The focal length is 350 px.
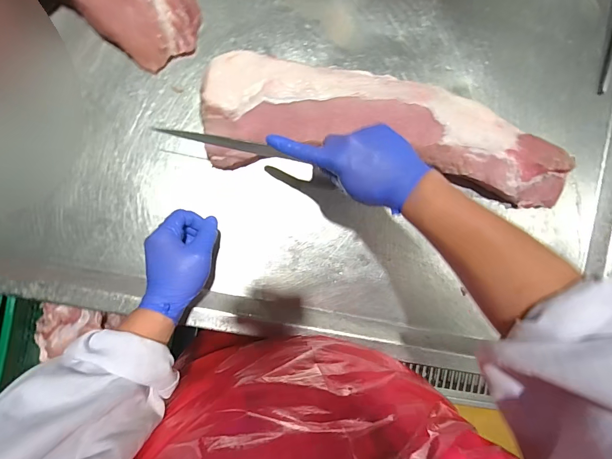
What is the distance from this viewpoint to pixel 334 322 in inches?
20.51

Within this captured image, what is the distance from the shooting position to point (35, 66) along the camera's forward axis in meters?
0.486

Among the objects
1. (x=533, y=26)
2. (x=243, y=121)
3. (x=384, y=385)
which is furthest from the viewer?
(x=533, y=26)

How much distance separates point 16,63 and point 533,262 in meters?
0.674

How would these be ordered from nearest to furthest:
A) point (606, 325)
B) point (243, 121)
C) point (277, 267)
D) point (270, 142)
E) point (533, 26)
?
point (606, 325) < point (270, 142) < point (243, 121) < point (277, 267) < point (533, 26)

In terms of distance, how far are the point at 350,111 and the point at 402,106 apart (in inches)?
2.94

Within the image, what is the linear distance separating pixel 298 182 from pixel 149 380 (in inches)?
12.62

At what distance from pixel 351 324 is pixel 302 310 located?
0.260ft

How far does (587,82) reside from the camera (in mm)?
589

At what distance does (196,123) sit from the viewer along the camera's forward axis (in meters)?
0.508

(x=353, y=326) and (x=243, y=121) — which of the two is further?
(x=353, y=326)

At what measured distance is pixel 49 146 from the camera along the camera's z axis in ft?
1.602

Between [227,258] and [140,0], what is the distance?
1.184 feet

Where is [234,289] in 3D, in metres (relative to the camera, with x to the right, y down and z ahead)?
(-0.105, 0.088, 0.516)

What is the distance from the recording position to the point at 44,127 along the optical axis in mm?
490

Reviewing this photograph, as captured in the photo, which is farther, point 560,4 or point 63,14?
point 560,4

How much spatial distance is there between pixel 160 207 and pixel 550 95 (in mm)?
645

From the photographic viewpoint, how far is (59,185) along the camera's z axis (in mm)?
487

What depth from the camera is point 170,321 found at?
0.385 metres

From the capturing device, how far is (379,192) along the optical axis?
0.384 m

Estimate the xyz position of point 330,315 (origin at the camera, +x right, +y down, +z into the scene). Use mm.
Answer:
(36, 129, 524)

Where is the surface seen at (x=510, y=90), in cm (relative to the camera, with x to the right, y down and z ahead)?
(33.5, -22.7, 57.3)

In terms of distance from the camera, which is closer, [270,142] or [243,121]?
[270,142]
